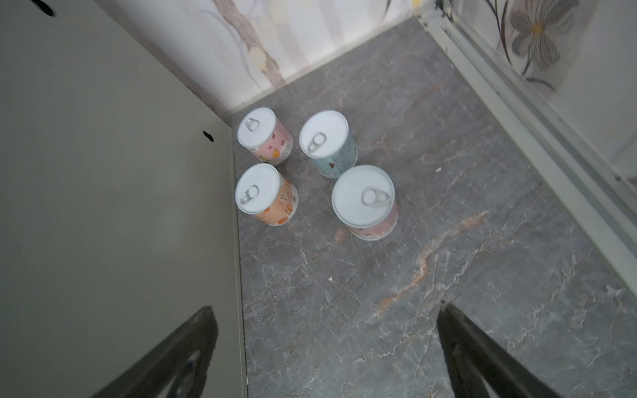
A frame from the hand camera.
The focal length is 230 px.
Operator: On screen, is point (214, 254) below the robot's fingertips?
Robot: no
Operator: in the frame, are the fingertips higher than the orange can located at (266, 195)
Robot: no
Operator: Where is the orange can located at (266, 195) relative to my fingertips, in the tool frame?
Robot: 82 mm left, then 61 mm down, then 222 mm forward
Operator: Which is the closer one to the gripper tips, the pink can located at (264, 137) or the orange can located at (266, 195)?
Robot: orange can
